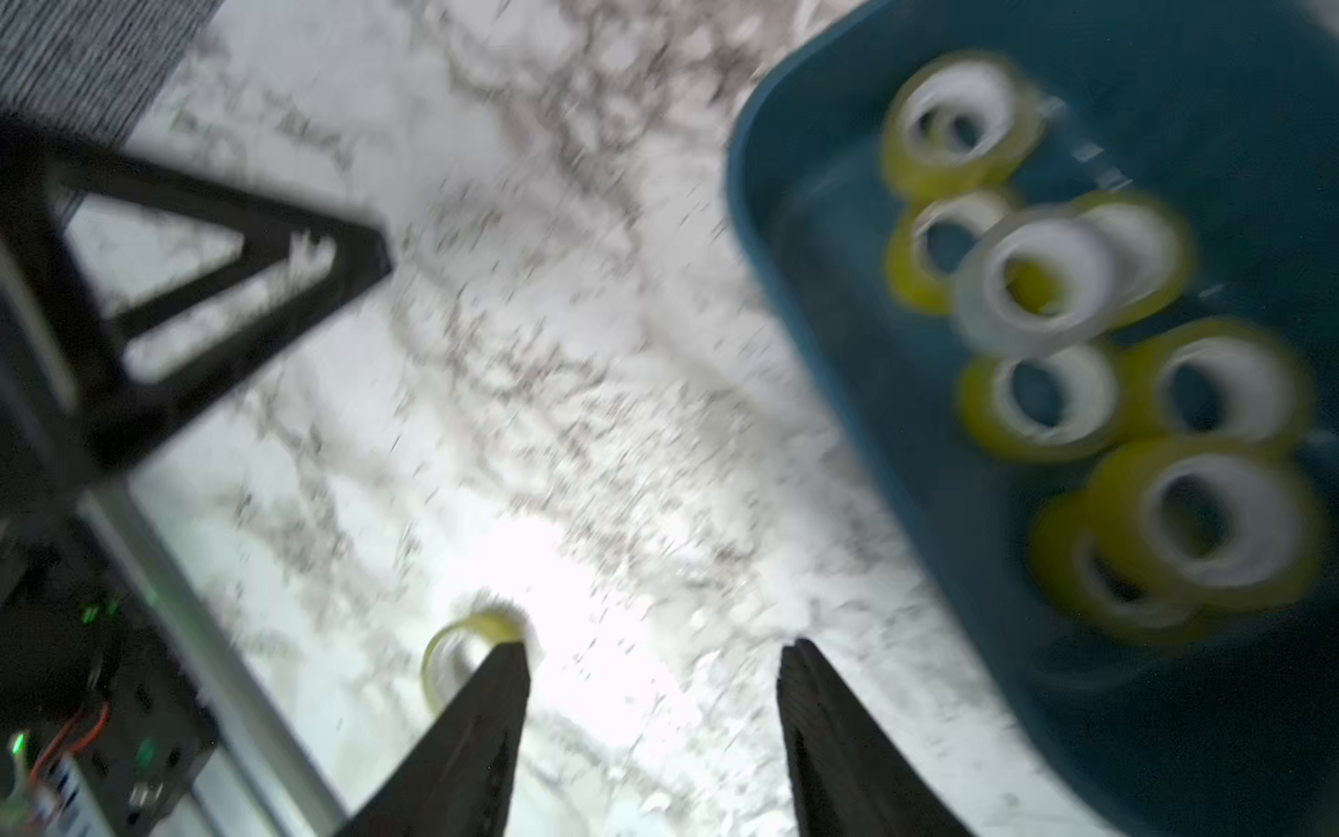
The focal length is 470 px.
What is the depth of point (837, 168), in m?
0.217
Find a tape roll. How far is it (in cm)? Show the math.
Position in the image: (969, 85)
Edge pixels: (941, 57), (974, 188)
Apparent span = √((974 − 941)² + (188 − 57)²) = 135 px
Physical span ≈ 5.2 cm
Depth = focal length × physical span / apparent span = 470 × 5.2 / 135 = 18.1 cm
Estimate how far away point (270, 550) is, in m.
0.259
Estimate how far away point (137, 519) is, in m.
0.282
